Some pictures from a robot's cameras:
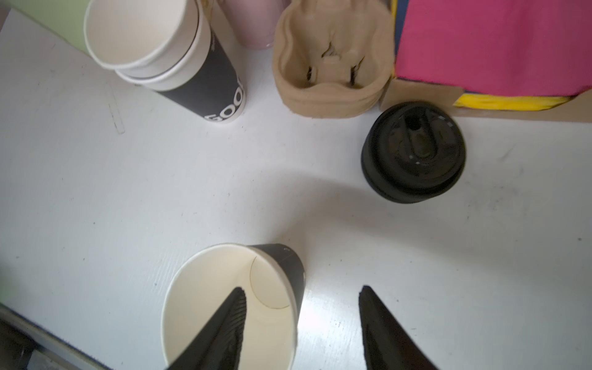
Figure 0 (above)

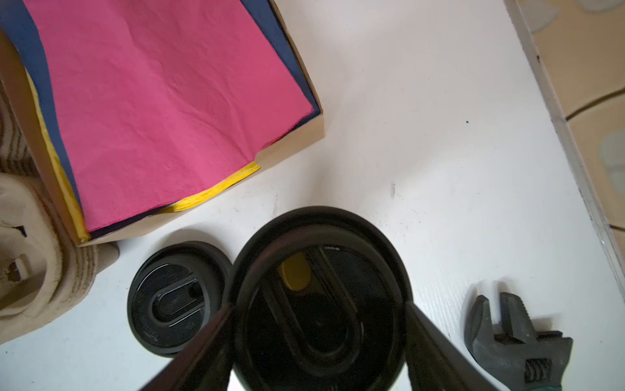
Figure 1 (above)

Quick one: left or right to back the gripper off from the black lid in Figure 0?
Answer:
Left
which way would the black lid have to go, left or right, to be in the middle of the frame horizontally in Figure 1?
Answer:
Right
